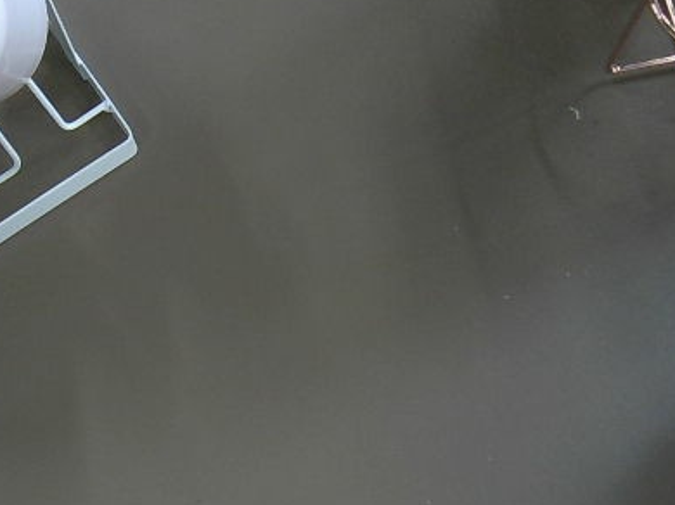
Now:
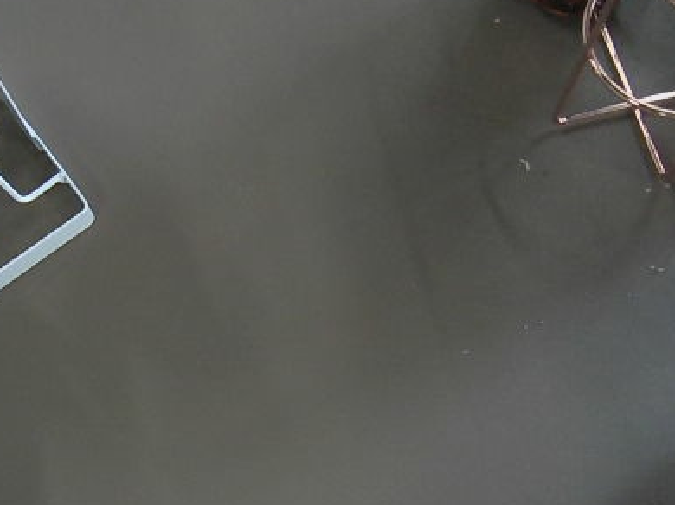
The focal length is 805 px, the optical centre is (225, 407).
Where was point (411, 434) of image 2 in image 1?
[446, 377]
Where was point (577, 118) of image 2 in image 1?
[630, 68]
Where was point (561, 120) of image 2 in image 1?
[614, 69]
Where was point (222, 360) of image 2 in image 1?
[260, 296]
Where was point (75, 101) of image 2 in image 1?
[122, 31]
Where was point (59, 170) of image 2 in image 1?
[104, 99]
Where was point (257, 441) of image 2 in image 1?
[292, 378]
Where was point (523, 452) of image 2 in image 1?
[558, 399]
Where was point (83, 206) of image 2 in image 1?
[127, 136]
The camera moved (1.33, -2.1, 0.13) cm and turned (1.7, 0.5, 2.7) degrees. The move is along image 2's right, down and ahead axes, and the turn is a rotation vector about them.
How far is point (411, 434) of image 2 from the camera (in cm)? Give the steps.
Match in image 1: (446, 377)
Lens distortion: small
With the camera's turn undone = (446, 377) rotated by (-1.7, -0.5, -2.7) degrees = (437, 391)
Shift in y = 391 − 434 = -43 px
Pixels from centre = 391 − 407 = -16 px
Depth = (focal length × move down − pixels from centre × move ahead) ÷ shift = (805 × (-2.1) − (-16) × 0.13) ÷ (-43) = (-1690.5 − (-2.08)) ÷ (-43) = -1688.42 ÷ (-43) = 39.3 cm
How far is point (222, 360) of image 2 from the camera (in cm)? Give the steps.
Match in image 1: (260, 296)
Lens distortion: small
With the camera's turn undone = (260, 296) rotated by (-1.7, -0.5, -2.7) degrees = (248, 319)
Shift in y = 319 − 360 = -41 px
Pixels from centre = 319 − 407 = -88 px
Depth = (focal length × move down − pixels from centre × move ahead) ÷ shift = (805 × (-2.1) − (-88) × 0.13) ÷ (-41) = (-1690.5 − (-11.44)) ÷ (-41) = -1679.06 ÷ (-41) = 41.0 cm
